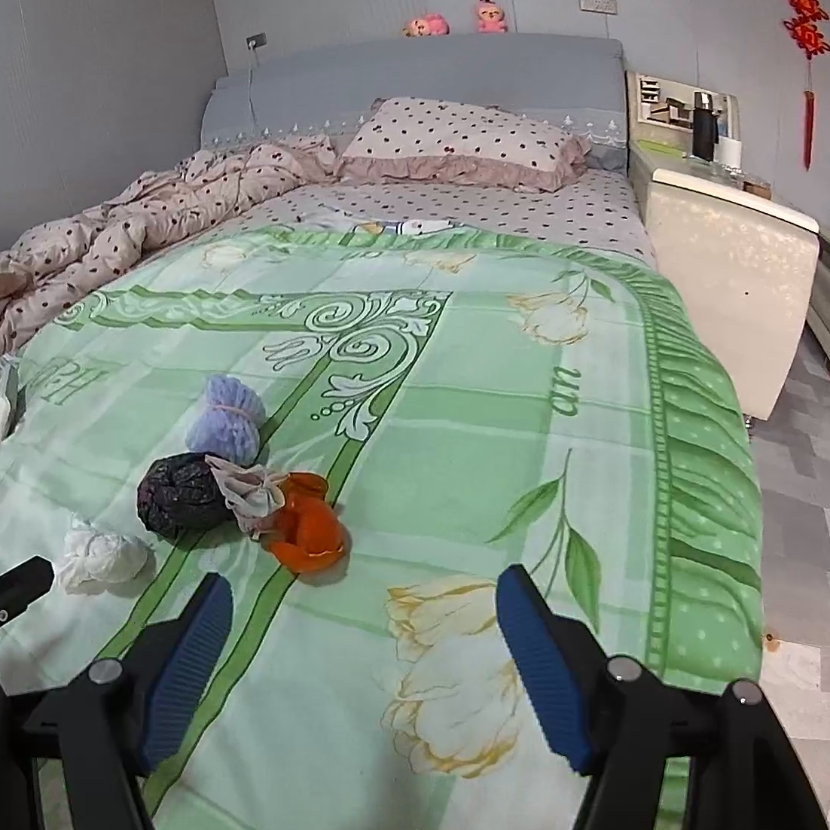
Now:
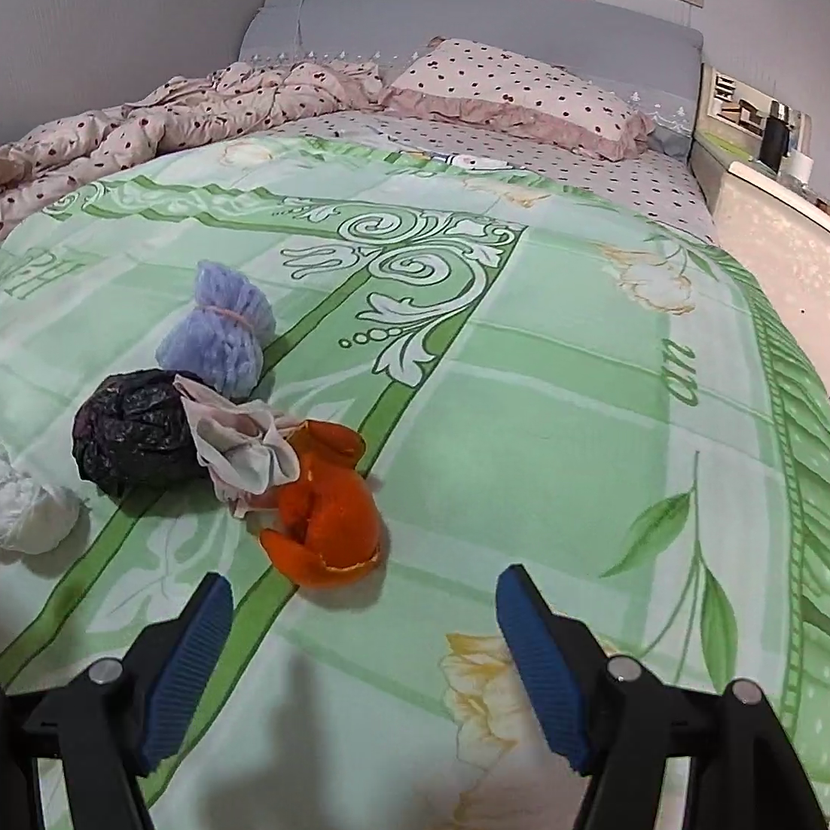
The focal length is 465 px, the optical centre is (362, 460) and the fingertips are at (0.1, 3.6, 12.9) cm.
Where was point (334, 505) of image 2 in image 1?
[309, 518]
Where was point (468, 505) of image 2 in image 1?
[399, 511]
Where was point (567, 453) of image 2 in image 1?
[467, 468]
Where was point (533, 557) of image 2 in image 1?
[441, 536]
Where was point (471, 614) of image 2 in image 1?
[403, 576]
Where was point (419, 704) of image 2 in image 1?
[372, 631]
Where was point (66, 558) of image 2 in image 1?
[142, 583]
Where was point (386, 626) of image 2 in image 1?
[350, 589]
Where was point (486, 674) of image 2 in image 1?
[410, 607]
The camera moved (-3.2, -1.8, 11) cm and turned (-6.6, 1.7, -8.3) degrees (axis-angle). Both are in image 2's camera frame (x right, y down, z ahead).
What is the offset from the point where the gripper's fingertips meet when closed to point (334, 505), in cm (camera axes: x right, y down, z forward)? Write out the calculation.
Same point in image 1: (309, 518)
Lens distortion: small
Without the rotation = (309, 518) rotated by (6.6, -1.7, 8.3) degrees = (291, 455)
Shift in y = 455 − 505 = -50 px
Pixels from centre = 455 − 460 = -5 px
Depth = (focal length × move down − pixels from centre × move ahead) / shift = (465 × (-1.8) − (-5) × 11) / (-50) = (-837 − (-55)) / (-50) = -782 / (-50) = 15.6 cm
Right of the camera = (x − centre x) × depth / focal length = (334 − 362) × 15.6 / 465 = -0.9 cm
Down from the camera = (y − centre y) × depth / focal length = (505 − 460) × 15.6 / 465 = 1.5 cm
From the fingertips = (right, down, depth) − fingertips = (-0.9, 1.5, 15.6) − (0.1, 3.6, 12.9) = (-1.0, -2.1, 2.7) cm
Would the fingertips close on that exact spot? no
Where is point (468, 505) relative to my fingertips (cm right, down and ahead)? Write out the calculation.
Same point in image 1: (399, 511)
Lens distortion: small
Without the rotation = (399, 511) rotated by (6.6, -1.7, 8.3) degrees = (381, 461)
Shift in x = 381 − 468 = -87 px
Pixels from centre = 381 − 362 = 19 px
Depth = (focal length × move right − pixels from centre × move ahead) / shift = (465 × (-3.2) − 19 × 11) / (-87) = (-1488 − 209) / (-87) = -1697 / (-87) = 19.5 cm
Right of the camera = (x − centre x) × depth / focal length = (468 − 362) × 19.5 / 465 = 4.4 cm
Down from the camera = (y − centre y) × depth / focal length = (505 − 460) × 19.5 / 465 = 1.9 cm
From the fingertips = (right, down, depth) − fingertips = (4.4, 1.9, 19.5) − (0.1, 3.6, 12.9) = (4.3, -1.7, 6.6) cm
Would the fingertips close on that exact spot? no
